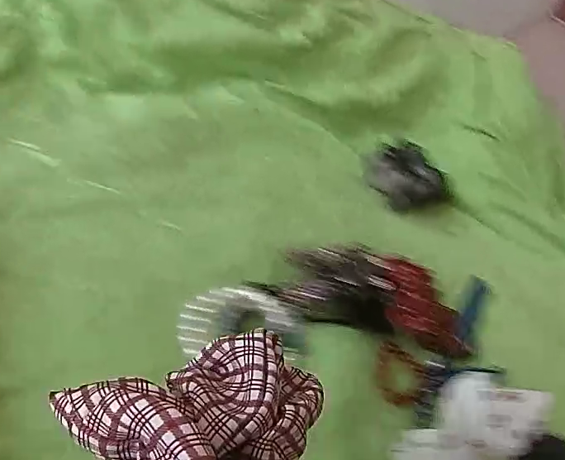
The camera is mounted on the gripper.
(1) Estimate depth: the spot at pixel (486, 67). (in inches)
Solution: I'd say 26.6 in.
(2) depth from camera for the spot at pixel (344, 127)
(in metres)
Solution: The depth is 0.598 m.
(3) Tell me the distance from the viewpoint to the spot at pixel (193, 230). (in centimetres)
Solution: Approximately 36.4 cm.
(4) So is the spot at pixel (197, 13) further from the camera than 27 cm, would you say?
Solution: Yes
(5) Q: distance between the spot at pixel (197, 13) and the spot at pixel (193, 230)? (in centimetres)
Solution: Approximately 29.8 cm.
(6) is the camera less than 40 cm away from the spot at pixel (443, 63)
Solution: No
